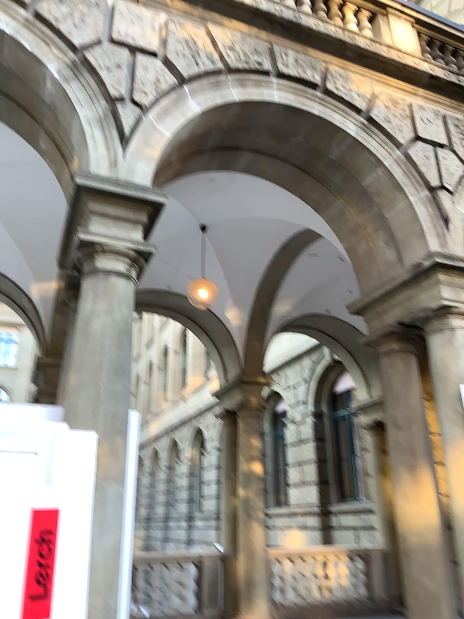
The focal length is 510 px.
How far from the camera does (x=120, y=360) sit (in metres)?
3.18

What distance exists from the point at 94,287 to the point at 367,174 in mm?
2895

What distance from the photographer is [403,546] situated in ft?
14.6

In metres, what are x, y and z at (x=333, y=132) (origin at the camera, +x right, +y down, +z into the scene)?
(0.95, -1.58, 4.78)

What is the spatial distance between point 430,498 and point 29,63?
4.75 m

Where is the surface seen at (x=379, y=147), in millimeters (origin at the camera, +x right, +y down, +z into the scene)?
(1391, -1456, 4824)

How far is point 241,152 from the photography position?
4820 millimetres

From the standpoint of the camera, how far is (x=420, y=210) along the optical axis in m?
4.77

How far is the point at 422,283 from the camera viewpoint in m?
4.65

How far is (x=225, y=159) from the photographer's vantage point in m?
4.84

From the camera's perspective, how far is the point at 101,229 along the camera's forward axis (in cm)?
339

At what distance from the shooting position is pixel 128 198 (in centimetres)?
348

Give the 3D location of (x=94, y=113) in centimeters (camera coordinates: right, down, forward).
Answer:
(-100, -139, 377)

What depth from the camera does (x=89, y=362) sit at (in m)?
3.20

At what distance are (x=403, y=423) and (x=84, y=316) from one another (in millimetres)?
3069

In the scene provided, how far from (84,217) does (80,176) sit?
0.34 meters

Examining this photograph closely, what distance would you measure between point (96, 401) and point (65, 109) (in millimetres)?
2236

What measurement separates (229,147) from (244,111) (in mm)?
360
